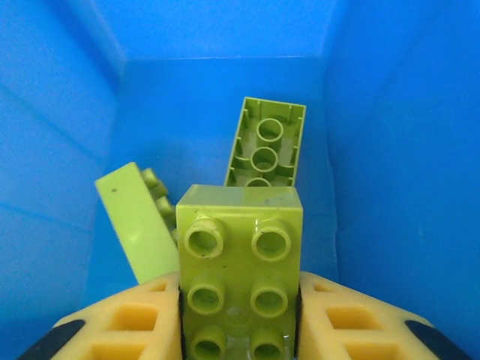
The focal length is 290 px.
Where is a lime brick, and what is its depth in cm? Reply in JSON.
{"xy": [240, 226], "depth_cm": 7.2}
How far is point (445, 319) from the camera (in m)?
0.066
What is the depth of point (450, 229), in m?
0.065
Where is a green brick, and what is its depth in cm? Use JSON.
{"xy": [240, 262], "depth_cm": 7.4}
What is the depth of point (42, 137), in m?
0.118
